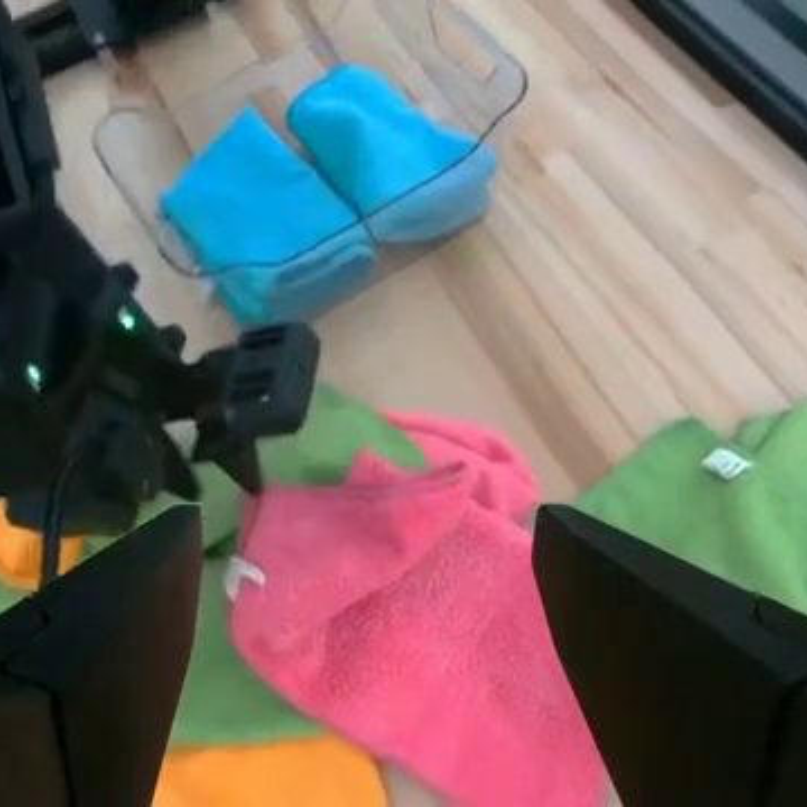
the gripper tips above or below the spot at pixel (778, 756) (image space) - above
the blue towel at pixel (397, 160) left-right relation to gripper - right
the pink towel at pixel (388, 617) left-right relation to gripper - right
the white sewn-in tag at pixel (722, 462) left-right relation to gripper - right
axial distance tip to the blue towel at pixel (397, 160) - 16.9 in
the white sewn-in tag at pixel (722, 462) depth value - 16.4 in
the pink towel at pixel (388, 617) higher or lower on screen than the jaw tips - lower
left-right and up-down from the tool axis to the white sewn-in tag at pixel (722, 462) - 9.0 in to the right / 4.7 in down
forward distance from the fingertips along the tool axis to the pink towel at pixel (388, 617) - 9.2 in
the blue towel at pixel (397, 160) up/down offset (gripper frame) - 1.6 in up
